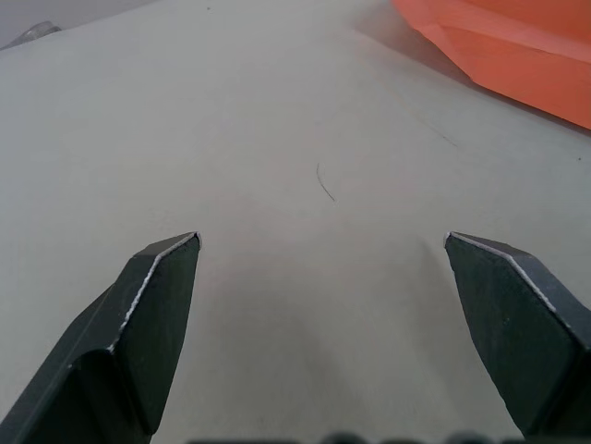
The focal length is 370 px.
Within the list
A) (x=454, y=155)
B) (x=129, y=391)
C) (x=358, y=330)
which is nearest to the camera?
(x=129, y=391)

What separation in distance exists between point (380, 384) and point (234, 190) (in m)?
0.085

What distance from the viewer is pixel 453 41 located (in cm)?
16.9

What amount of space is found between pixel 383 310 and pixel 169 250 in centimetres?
6.3

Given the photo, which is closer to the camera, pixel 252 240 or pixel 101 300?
pixel 101 300

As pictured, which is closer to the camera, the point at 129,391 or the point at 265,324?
the point at 129,391

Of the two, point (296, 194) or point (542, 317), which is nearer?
point (542, 317)

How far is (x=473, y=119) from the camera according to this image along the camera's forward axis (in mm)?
154

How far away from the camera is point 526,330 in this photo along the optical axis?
2.58 inches

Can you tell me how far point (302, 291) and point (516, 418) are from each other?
61 millimetres

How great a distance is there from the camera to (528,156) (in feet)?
0.457

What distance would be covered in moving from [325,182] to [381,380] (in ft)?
0.238

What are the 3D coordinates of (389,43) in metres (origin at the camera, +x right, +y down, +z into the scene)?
(0.049, -0.094, 0.192)

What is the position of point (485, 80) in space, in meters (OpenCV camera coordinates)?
(0.085, -0.063, 0.162)

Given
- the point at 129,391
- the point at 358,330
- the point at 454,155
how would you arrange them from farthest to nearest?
1. the point at 454,155
2. the point at 358,330
3. the point at 129,391

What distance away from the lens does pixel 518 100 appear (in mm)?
159

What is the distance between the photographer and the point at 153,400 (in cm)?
6.7

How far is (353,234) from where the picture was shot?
0.405 feet

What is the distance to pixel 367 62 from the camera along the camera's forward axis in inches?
7.22

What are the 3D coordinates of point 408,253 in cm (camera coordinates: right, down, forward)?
(3.6, 1.0, 11.6)

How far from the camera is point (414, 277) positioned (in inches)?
4.37

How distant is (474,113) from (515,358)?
0.119m
